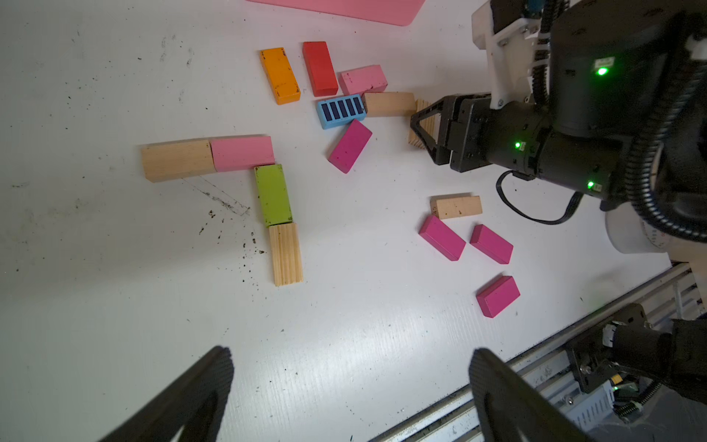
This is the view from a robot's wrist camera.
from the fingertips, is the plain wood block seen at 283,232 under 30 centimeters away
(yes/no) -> yes
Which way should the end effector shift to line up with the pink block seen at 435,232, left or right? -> right
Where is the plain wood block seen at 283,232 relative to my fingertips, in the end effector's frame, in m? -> 0.072 meters left / 0.040 meters down / 0.163 meters forward
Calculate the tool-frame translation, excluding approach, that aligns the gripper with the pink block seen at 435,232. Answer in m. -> 0.106 meters right / 0.068 meters down
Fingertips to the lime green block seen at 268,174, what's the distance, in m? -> about 0.212 meters
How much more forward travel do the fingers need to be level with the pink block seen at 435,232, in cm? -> about 21.2 centimeters
